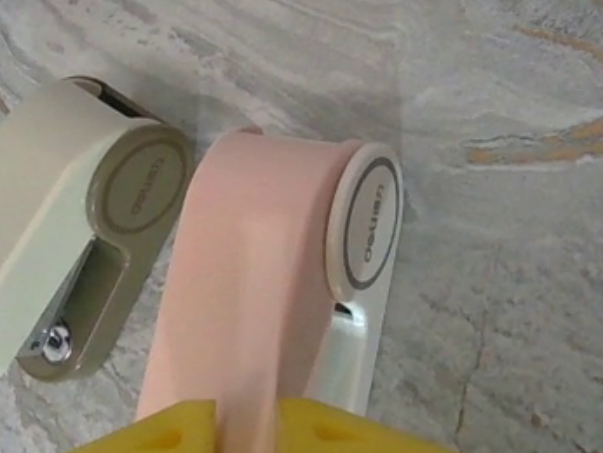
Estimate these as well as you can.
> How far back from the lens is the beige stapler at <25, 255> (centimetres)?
~12 cm.
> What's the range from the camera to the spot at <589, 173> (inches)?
~4 in.
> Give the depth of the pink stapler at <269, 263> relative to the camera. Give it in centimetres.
~9 cm.
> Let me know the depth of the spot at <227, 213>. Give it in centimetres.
~10 cm.
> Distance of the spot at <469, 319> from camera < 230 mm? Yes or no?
Yes.
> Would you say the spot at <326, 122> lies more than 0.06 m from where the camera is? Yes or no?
Yes.
